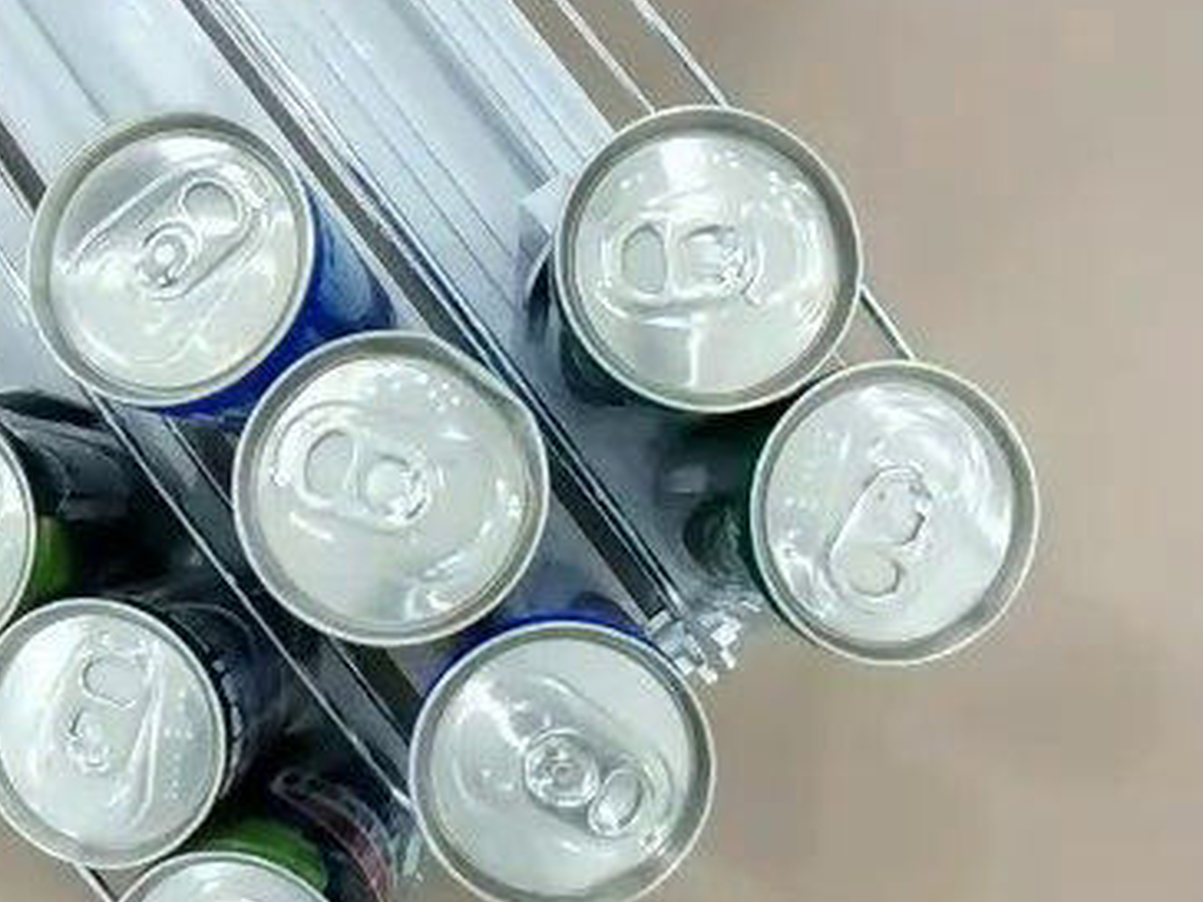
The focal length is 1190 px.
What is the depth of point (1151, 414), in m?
0.335
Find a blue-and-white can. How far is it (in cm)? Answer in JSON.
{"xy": [566, 748], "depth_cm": 19.7}
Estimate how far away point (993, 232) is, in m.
0.328
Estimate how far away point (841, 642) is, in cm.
19.7
